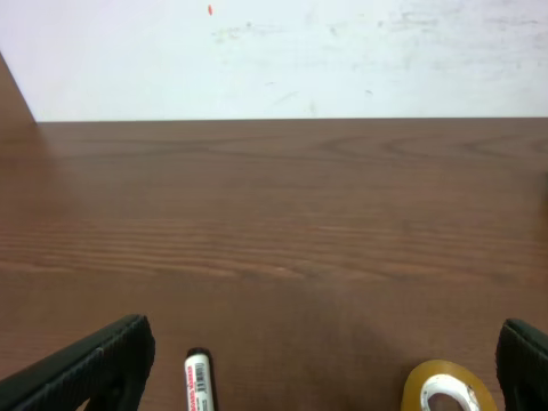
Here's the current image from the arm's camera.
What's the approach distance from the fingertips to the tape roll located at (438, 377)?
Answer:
~90mm
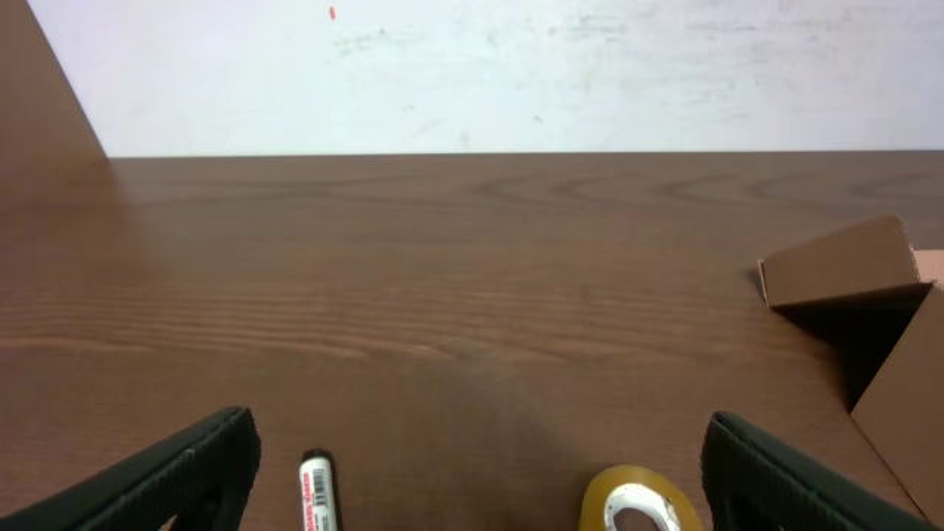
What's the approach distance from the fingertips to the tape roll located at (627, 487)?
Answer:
~90mm
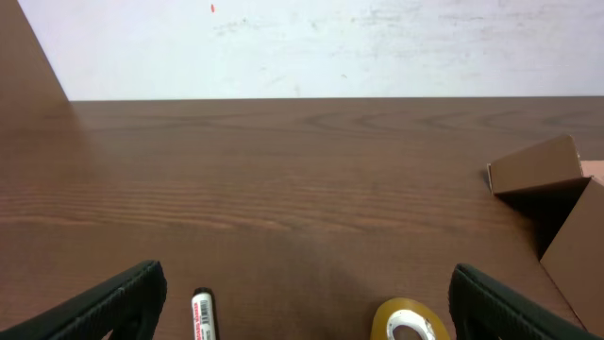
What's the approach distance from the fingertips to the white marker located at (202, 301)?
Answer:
~107mm
